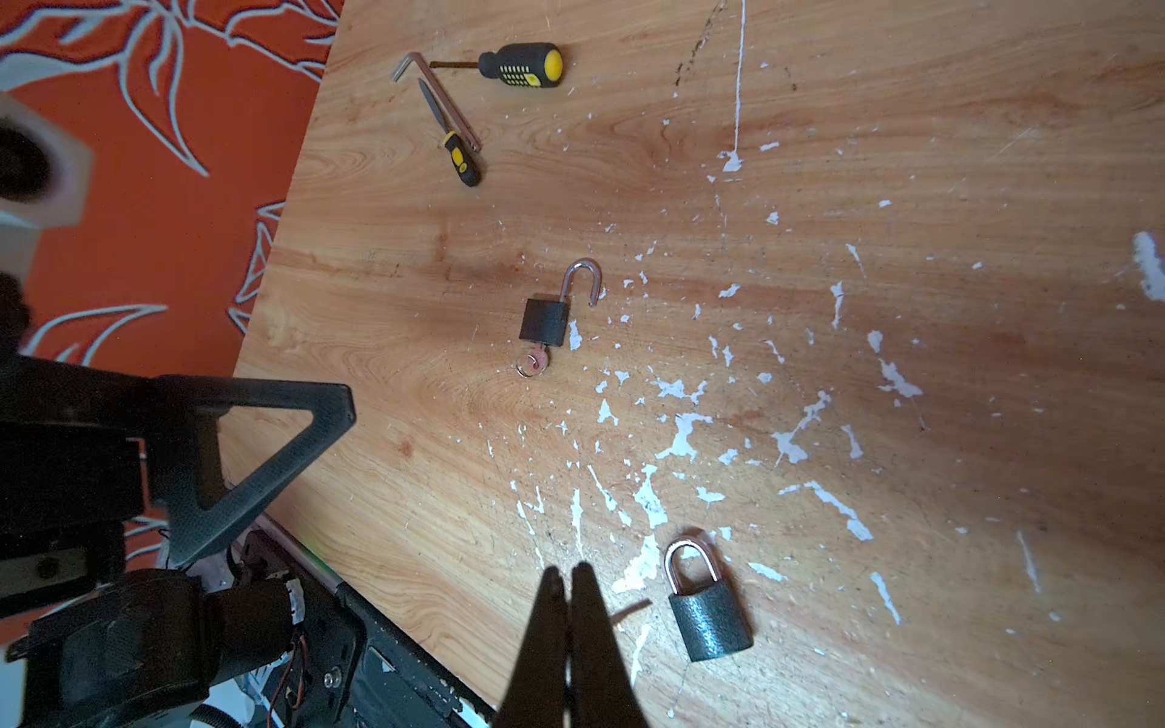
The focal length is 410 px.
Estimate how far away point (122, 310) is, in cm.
47.2
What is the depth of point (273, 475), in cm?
14.8
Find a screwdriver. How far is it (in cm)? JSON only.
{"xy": [528, 64], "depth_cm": 31.8}
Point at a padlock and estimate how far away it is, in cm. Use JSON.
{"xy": [710, 617], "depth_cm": 19.9}
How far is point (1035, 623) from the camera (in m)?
0.156
